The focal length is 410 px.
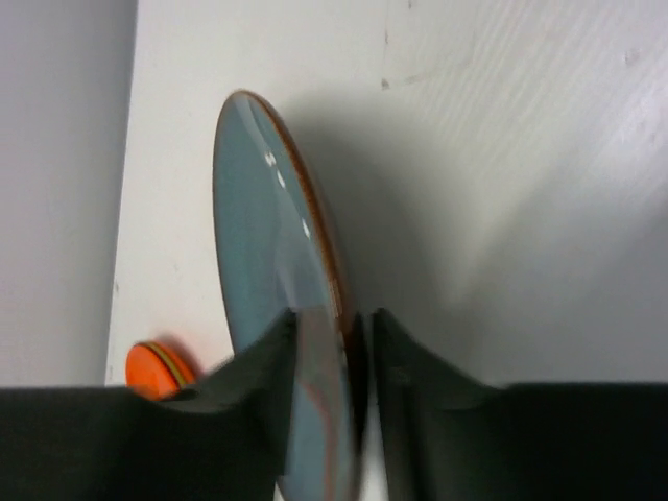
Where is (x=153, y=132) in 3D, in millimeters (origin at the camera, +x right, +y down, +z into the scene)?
(-155, -102, 342)

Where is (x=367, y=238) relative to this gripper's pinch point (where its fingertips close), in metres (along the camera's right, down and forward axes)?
(0.017, -0.031, 0.061)

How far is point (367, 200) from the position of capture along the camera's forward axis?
205mm

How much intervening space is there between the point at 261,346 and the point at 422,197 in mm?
110

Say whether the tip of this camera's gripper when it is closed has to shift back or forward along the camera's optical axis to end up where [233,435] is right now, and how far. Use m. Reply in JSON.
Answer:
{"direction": "back", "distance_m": 0.098}

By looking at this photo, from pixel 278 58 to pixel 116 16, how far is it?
231 mm

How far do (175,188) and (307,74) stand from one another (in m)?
0.169

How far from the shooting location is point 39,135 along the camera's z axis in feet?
1.239

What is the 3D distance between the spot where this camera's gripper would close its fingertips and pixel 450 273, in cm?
6.4

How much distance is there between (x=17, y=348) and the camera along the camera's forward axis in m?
0.502

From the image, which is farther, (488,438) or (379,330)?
(379,330)

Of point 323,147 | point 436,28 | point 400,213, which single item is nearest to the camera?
point 436,28

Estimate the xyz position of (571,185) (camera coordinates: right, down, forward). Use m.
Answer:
(0.083, -0.024, 0.145)

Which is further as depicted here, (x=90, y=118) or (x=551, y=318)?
(x=90, y=118)

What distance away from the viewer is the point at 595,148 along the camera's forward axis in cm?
13.8

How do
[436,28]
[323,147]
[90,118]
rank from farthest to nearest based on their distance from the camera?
[90,118]
[323,147]
[436,28]

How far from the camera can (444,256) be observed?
7.23 inches

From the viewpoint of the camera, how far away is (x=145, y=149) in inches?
14.09

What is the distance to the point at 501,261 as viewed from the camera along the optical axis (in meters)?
0.167

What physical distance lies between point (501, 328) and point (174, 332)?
307 millimetres

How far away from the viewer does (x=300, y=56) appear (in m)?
0.218

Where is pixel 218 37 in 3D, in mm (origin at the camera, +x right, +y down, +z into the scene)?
(-77, -139, 262)

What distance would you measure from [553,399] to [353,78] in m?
0.190

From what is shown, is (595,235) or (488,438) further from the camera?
(595,235)

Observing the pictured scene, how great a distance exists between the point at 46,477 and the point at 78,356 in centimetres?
65.6

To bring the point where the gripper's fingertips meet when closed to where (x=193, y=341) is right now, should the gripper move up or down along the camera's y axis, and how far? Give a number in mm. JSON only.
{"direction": "down", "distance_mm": 55}

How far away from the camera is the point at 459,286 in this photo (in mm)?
182
